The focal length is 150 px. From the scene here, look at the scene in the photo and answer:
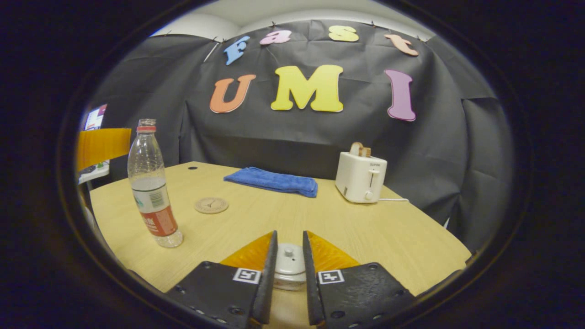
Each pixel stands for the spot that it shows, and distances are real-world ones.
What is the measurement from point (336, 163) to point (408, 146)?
39.4 cm

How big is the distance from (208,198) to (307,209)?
0.274 metres

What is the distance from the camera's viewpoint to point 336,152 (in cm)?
67.2

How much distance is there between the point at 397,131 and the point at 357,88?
30.3cm

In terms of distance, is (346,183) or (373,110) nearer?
(346,183)

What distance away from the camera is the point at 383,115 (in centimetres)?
54.4

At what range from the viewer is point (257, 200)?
415 millimetres

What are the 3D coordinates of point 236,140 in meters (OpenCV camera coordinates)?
(-0.326, -0.264, 0.831)

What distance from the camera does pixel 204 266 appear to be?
0.067m

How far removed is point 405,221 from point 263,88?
38.08 inches

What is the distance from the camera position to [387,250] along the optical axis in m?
0.210

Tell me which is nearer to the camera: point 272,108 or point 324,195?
point 324,195

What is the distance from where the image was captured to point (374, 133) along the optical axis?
58.8cm

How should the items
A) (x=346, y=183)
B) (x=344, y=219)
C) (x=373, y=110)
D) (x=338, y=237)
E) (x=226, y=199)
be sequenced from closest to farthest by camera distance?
(x=338, y=237) → (x=344, y=219) → (x=226, y=199) → (x=346, y=183) → (x=373, y=110)

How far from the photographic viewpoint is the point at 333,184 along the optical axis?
2.121 ft

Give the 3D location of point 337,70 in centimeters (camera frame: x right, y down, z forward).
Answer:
(24.4, -63.8, 55.6)

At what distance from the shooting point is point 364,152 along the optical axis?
0.497 meters

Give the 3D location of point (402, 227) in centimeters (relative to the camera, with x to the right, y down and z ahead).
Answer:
(28.6, 14.1, 28.8)

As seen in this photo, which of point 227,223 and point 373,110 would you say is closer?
point 227,223

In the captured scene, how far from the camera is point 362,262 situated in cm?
18.8

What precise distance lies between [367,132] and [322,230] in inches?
21.81

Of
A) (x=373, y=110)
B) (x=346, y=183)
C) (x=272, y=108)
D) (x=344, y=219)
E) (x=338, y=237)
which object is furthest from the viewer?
(x=272, y=108)

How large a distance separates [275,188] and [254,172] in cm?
17.2
